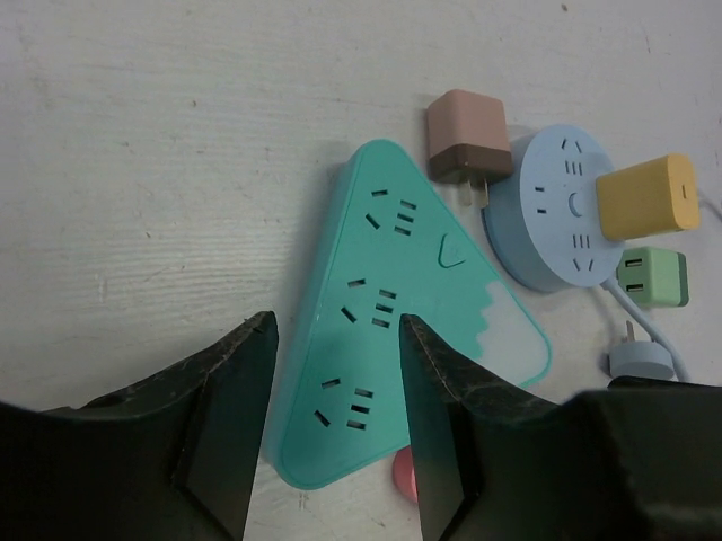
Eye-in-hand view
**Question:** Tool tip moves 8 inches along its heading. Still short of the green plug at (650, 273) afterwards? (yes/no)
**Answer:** No.

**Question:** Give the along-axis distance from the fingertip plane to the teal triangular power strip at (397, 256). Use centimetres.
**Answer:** 4.3

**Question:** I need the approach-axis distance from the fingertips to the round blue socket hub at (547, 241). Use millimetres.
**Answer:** 90

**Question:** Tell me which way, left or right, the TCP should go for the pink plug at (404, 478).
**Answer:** right

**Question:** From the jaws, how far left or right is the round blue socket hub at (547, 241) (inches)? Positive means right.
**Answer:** +4.5

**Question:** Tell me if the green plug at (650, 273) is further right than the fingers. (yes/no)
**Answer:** Yes.

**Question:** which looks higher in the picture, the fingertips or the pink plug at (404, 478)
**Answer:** The fingertips.

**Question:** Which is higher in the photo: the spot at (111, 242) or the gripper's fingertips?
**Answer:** The spot at (111, 242).

